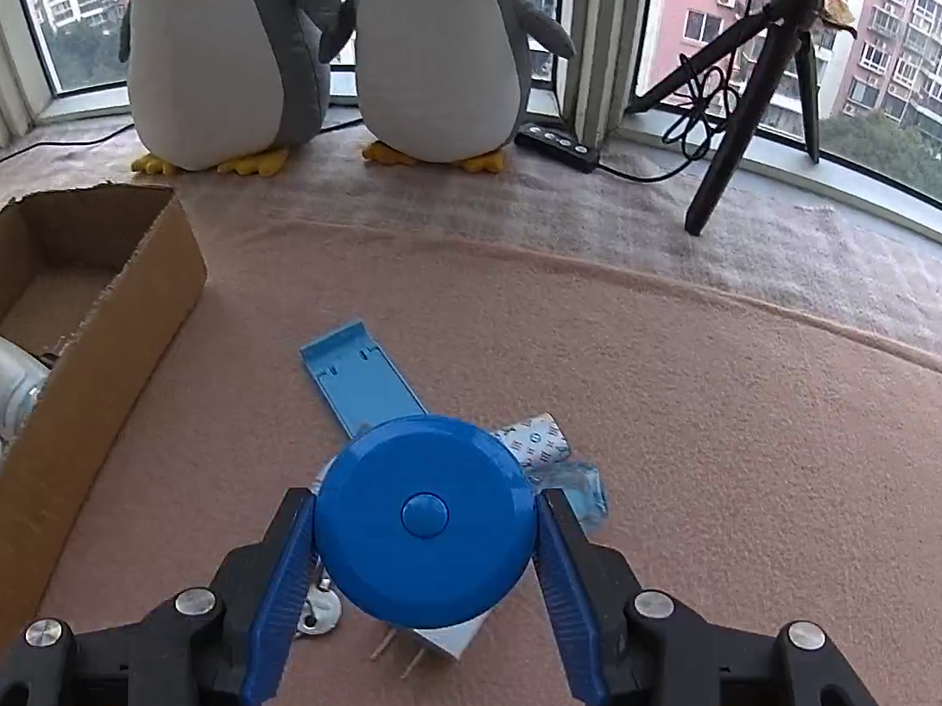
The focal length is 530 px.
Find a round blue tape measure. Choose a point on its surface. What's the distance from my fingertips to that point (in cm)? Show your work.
Where the fingertips would meet: at (427, 510), depth ≈ 12.9 cm
Round blue tape measure: at (422, 510), depth ≈ 10.6 cm
Ahead = object depth - fingertip depth = 10.6 - 12.9 = -2.3 cm
Right of the fingertips ≈ -0.1 cm
Down from the fingertips ≈ -0.7 cm
Distance = √(ahead² + right² + down²) = √((-2.3)² + (-0.1)² + (-0.7)²) = 2.4 cm
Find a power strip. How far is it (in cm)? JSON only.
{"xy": [557, 144], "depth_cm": 37.3}
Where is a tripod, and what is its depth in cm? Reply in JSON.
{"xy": [792, 11], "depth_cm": 22.2}
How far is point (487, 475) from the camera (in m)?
0.11
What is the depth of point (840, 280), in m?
0.29
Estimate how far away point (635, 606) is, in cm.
7.4
